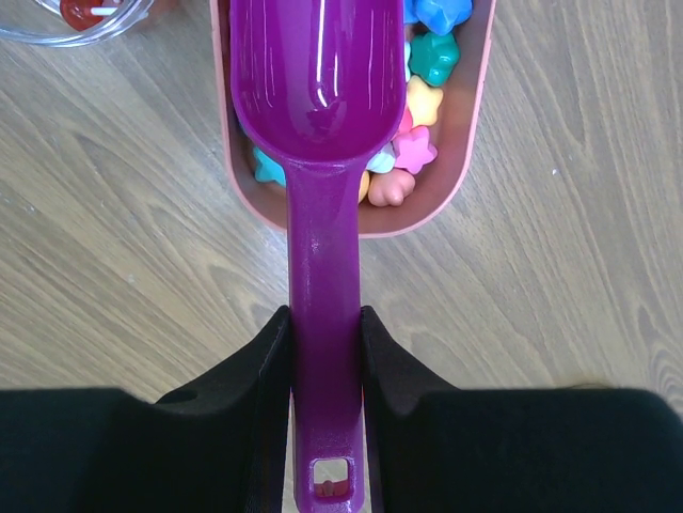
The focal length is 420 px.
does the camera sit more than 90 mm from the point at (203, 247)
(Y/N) Y
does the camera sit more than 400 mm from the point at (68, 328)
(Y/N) N
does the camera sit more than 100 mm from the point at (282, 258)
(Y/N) Y
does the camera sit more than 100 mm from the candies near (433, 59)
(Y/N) Y
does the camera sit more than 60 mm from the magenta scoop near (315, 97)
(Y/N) Y
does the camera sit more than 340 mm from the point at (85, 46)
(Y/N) N
